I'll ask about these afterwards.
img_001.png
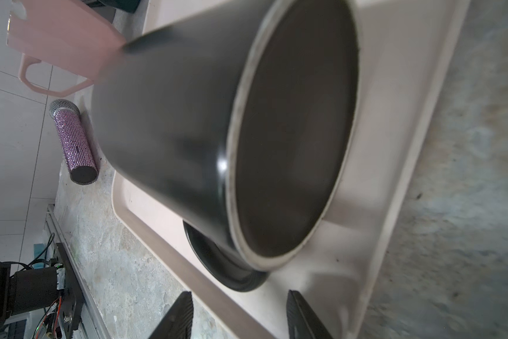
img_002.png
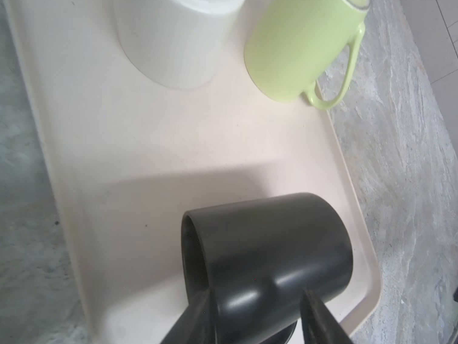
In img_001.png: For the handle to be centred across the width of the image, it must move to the right.
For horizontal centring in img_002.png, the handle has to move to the left.
